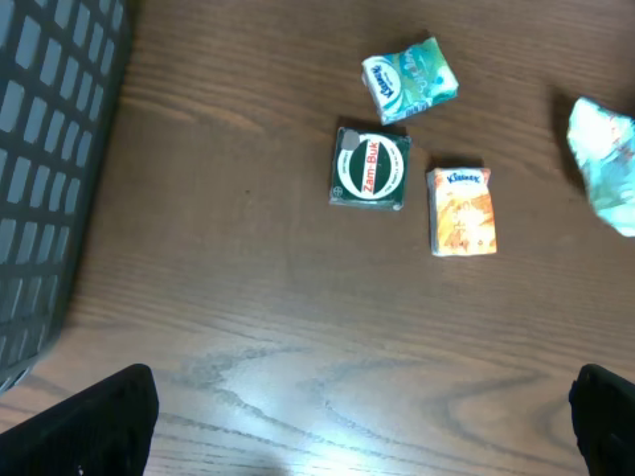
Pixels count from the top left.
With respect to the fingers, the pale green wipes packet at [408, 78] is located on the right.
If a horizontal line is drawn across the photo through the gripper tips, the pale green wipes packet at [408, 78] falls above it.
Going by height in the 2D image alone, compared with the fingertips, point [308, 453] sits lower.
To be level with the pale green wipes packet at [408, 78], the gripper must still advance 0.31 m.
